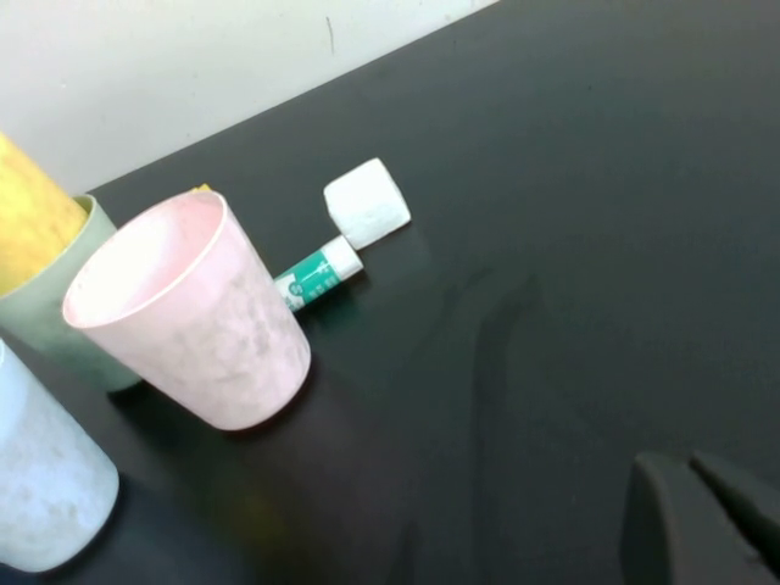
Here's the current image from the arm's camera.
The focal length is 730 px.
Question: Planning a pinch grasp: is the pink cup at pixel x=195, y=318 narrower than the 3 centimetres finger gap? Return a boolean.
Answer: false

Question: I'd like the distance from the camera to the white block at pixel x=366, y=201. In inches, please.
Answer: 13.3 inches

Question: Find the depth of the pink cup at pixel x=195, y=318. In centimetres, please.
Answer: 24.7 centimetres

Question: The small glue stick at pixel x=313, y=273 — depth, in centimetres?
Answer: 32.5 centimetres

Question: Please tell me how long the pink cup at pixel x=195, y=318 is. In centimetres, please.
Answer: 9.6 centimetres

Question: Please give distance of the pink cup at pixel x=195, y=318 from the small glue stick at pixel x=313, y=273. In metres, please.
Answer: 0.086 metres

